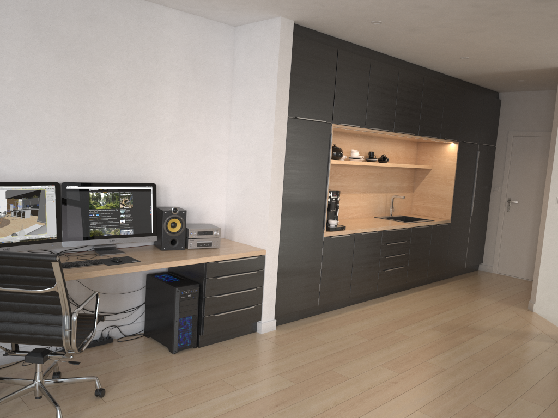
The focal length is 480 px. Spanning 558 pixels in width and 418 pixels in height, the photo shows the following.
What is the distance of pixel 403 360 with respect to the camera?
3876mm

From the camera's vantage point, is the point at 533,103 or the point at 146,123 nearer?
the point at 146,123

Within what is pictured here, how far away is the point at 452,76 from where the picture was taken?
613 cm

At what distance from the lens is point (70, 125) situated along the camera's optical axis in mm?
3490

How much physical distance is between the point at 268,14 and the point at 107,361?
2.96 meters

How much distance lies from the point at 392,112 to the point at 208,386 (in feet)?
11.3

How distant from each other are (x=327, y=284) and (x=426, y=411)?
1871 mm

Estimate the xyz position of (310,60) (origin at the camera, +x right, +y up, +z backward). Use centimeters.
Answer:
(28, 131, -426)

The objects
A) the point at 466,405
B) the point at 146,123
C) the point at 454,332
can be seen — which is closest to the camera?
the point at 466,405

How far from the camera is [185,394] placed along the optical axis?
312 centimetres

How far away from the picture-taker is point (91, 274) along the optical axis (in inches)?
123

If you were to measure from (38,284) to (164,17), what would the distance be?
7.80 feet

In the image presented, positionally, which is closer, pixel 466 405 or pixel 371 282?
pixel 466 405

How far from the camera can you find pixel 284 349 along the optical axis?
12.9 ft

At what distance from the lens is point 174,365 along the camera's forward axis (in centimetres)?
352

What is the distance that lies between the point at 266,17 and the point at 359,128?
58.2 inches

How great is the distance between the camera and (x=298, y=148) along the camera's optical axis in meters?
4.30

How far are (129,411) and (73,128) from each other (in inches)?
78.3

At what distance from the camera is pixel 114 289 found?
12.7 ft

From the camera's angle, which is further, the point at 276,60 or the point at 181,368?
the point at 276,60

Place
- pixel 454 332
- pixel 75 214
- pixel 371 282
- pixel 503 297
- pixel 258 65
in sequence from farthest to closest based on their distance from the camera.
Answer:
pixel 503 297 → pixel 371 282 → pixel 454 332 → pixel 258 65 → pixel 75 214

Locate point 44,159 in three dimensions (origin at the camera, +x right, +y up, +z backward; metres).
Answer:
(-1.65, 0.35, -3.39)

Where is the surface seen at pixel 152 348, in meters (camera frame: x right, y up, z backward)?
(-0.99, -1.10, -3.80)
